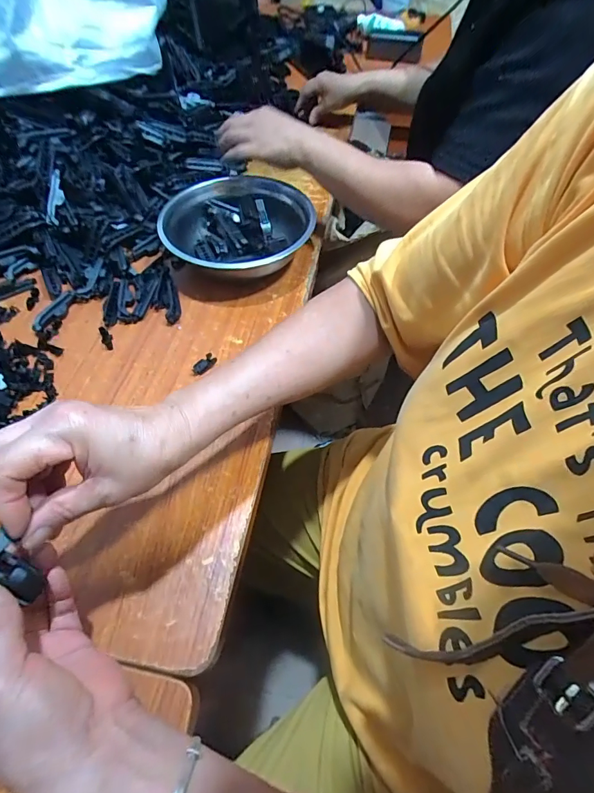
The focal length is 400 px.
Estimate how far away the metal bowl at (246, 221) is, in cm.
55.6
